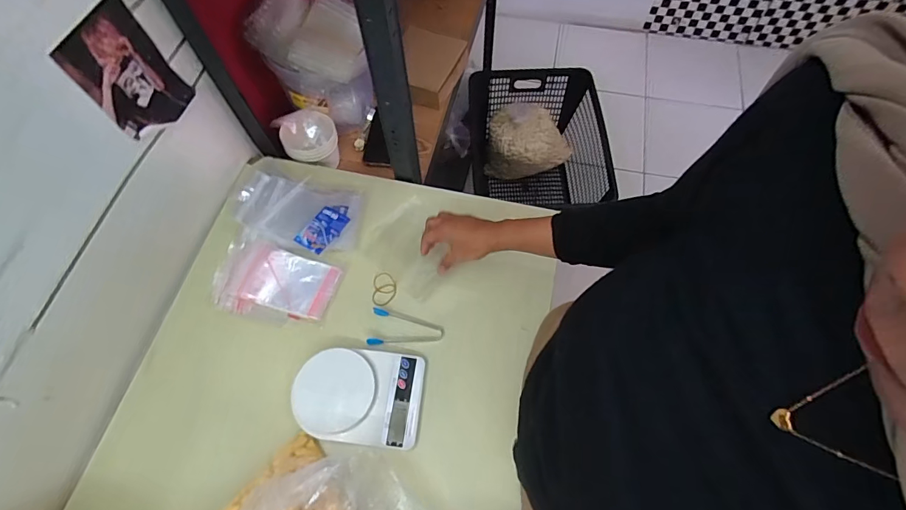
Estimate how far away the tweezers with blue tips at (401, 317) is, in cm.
67.6
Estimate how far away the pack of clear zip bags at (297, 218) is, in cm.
73.2
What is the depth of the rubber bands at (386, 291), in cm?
71.2
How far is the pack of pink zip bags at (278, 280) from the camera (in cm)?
68.9
